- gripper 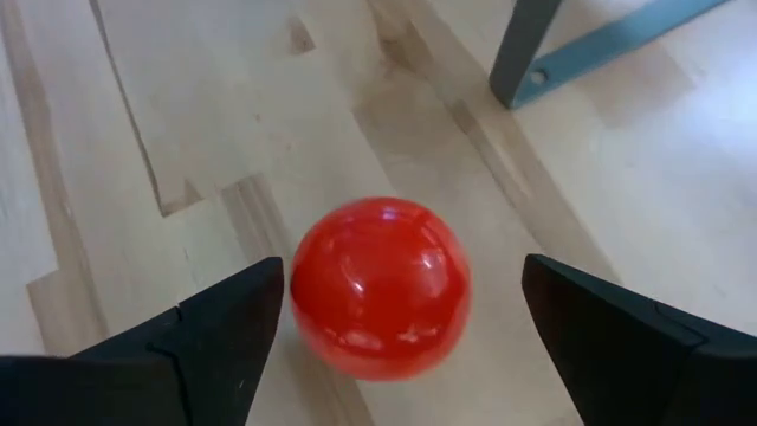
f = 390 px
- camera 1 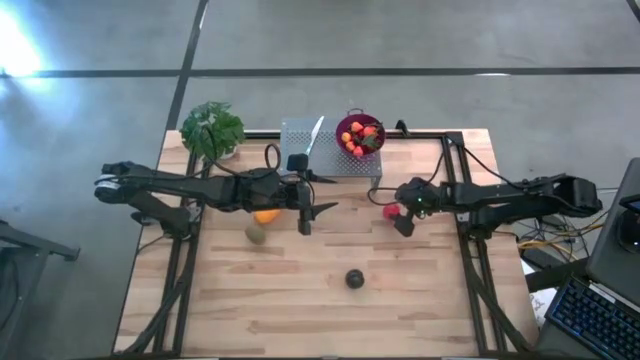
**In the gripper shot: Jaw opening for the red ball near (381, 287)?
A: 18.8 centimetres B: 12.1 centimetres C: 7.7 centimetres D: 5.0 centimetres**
D

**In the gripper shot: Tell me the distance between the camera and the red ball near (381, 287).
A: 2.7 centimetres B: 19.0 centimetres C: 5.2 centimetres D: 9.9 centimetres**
D

